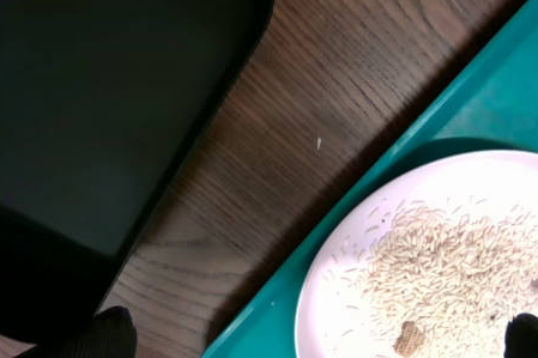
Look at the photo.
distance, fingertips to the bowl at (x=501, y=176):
134 millimeters.
